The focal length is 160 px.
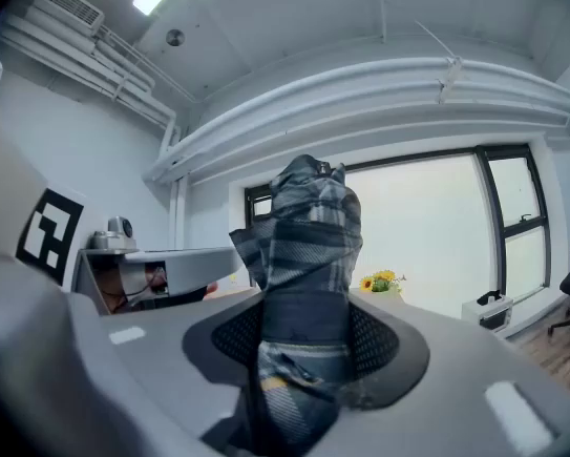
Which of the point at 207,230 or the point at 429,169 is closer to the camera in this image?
the point at 429,169

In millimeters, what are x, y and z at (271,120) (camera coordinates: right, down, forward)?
(-118, -781, 1003)

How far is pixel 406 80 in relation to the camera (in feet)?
1.793

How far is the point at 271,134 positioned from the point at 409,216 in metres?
1.360

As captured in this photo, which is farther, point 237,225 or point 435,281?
point 237,225

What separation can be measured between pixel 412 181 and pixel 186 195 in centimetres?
242.0

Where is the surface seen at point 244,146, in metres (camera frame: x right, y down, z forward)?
(-0.360, -0.681, 1.226)

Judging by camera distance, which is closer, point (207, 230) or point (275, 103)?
point (275, 103)

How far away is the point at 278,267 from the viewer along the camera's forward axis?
8.8 cm

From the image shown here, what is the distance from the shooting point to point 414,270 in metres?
1.089

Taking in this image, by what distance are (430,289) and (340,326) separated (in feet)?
5.269

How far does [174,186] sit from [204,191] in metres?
0.390

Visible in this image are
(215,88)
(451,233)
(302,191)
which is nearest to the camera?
(302,191)

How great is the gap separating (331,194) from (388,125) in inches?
54.76

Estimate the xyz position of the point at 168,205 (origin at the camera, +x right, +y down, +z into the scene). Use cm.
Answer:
(-154.8, -26.9, 187.7)

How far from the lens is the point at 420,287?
1054 millimetres

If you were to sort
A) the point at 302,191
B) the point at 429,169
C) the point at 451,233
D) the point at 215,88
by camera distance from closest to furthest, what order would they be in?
the point at 302,191, the point at 451,233, the point at 429,169, the point at 215,88

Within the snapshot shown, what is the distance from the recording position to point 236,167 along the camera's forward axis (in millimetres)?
1573

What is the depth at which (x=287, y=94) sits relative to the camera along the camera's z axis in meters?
0.755

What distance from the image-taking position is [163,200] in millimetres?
1821

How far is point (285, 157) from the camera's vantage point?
1.320 m

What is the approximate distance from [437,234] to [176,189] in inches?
108.45

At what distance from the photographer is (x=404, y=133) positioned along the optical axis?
0.870 metres
